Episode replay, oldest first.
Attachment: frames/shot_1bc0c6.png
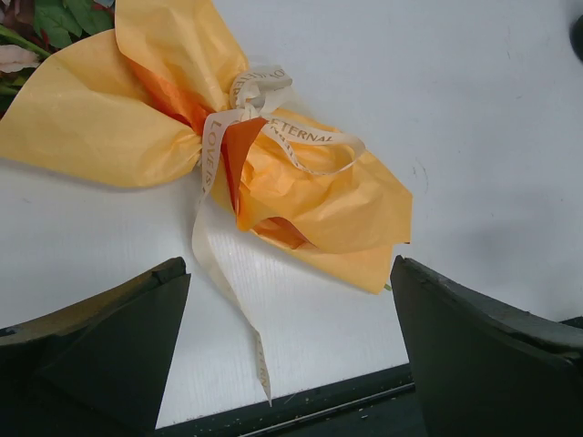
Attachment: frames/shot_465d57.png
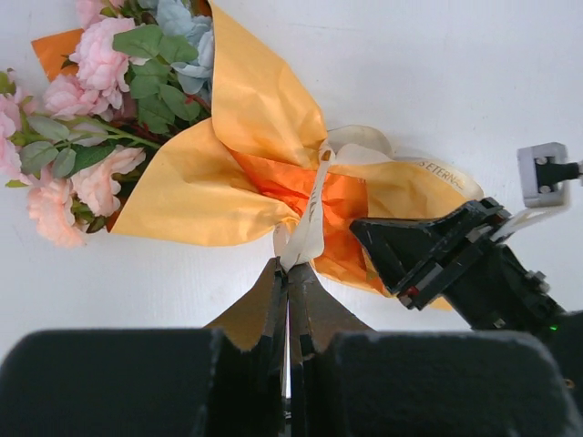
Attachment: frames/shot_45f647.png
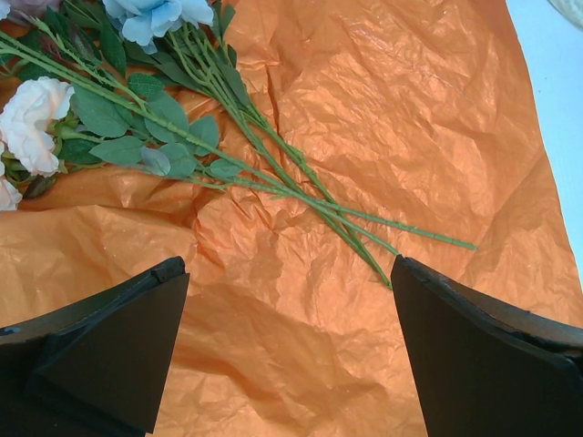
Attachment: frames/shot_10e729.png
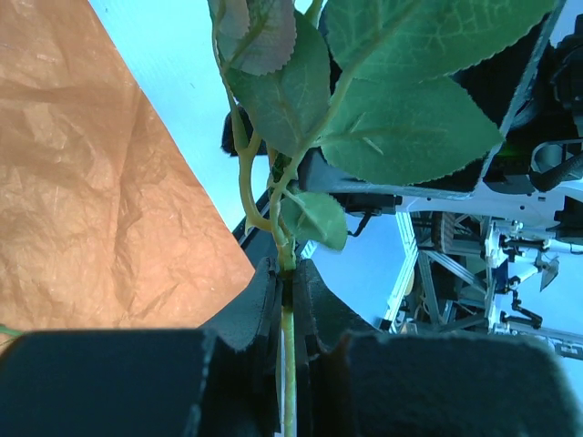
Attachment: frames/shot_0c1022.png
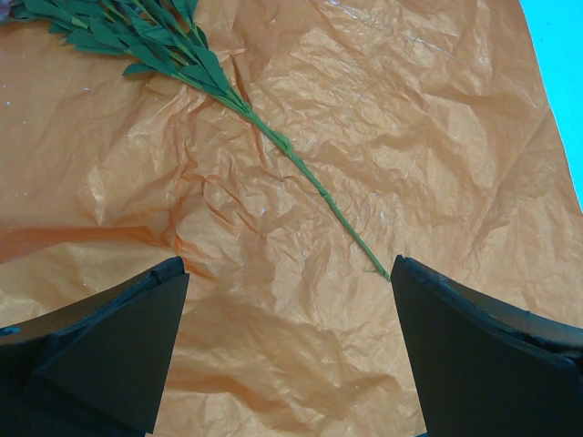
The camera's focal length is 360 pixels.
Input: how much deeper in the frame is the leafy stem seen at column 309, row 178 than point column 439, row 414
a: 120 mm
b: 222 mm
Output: b
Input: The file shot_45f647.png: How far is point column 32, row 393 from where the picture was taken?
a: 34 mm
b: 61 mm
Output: b
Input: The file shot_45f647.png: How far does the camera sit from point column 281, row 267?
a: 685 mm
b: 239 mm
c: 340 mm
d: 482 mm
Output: c
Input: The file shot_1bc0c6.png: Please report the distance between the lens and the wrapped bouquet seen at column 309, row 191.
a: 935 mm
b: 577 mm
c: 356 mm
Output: c
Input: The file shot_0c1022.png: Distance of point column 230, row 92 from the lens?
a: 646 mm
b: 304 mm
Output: b
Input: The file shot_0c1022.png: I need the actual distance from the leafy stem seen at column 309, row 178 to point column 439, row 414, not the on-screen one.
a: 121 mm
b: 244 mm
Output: b
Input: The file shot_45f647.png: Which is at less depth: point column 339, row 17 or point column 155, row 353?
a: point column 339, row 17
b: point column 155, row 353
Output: b
